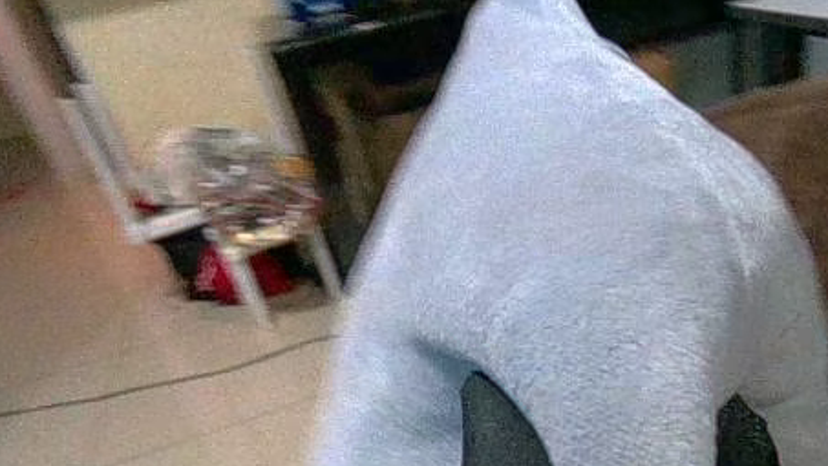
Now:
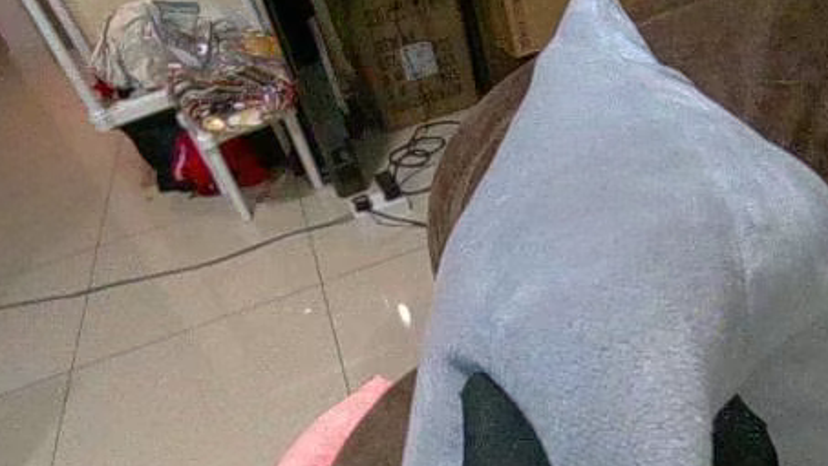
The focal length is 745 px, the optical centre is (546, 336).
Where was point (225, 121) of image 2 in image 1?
[254, 235]
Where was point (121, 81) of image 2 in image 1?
[159, 198]
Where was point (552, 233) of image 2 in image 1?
moved
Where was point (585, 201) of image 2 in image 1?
moved
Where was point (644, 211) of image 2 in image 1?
moved
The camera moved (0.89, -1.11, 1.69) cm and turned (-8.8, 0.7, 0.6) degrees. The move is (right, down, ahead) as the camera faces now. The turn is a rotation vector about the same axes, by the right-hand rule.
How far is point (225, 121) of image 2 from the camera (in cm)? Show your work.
Match in image 1: (254, 235)
Lens distortion: small
Without the rotation = (254, 235) rotated by (8.8, -0.7, -0.6) degrees = (232, 117)
Shift in x = 232 − 225 = 7 px, too small to triangulate
Estimated depth ≈ 176.1 cm
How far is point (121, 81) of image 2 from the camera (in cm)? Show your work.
Match in image 1: (159, 198)
Lens distortion: small
Without the rotation = (159, 198) rotated by (8.8, -0.7, -0.6) degrees = (129, 78)
Shift in x = 129 − 121 = 8 px, too small to triangulate
Estimated depth ≈ 189.1 cm
